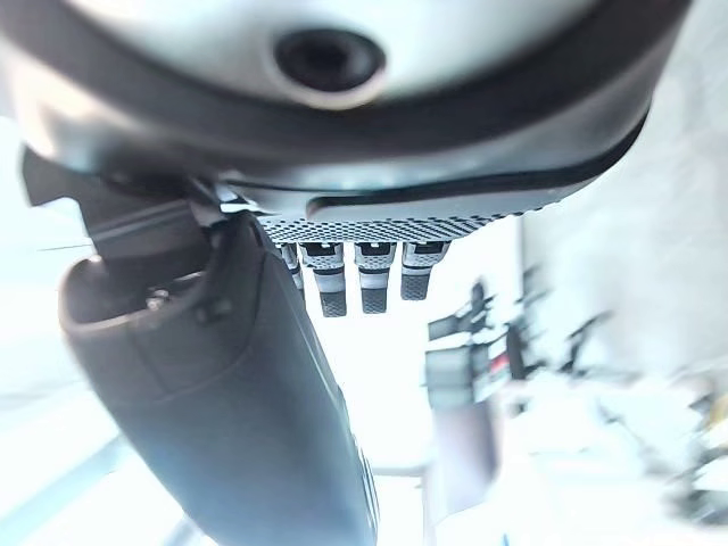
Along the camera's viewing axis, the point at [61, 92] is 0.05 meters out.
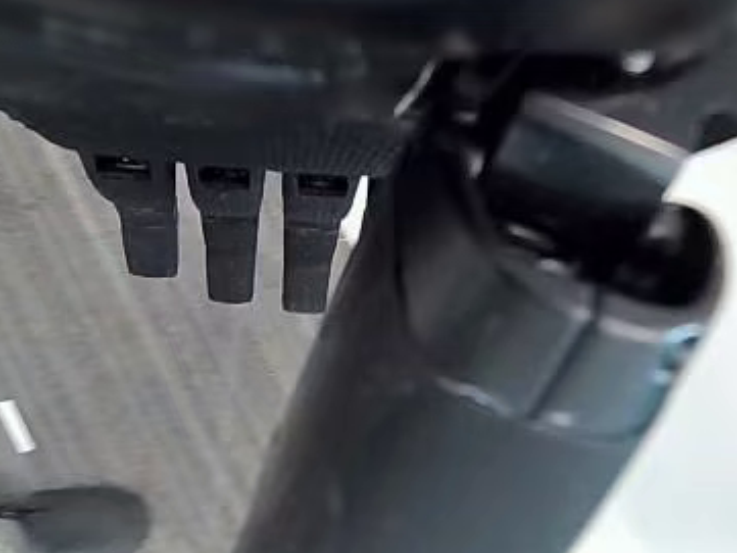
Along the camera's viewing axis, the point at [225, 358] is 0.64 meters out.
